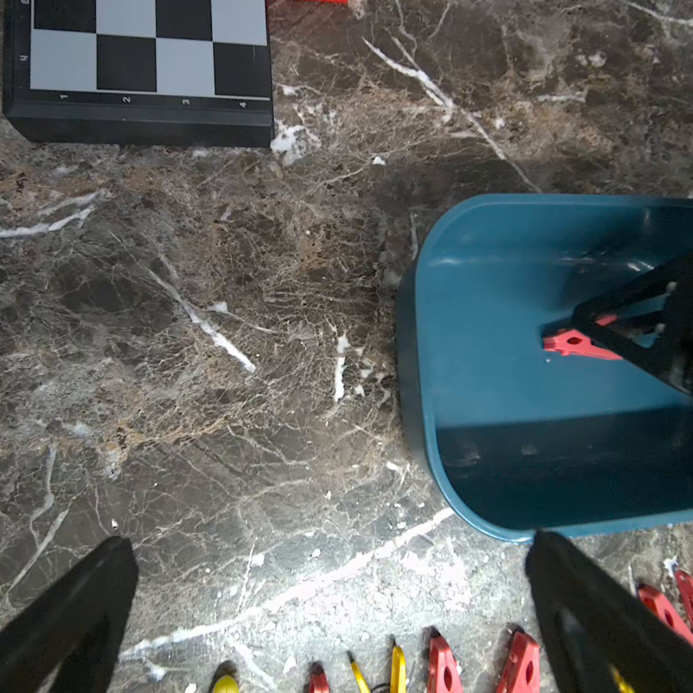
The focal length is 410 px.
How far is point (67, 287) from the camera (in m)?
0.234
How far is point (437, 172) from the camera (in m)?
0.286
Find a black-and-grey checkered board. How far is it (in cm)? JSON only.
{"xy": [142, 33], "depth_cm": 23.0}
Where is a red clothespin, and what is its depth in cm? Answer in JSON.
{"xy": [523, 664], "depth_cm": 23.9}
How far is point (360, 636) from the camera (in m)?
0.238
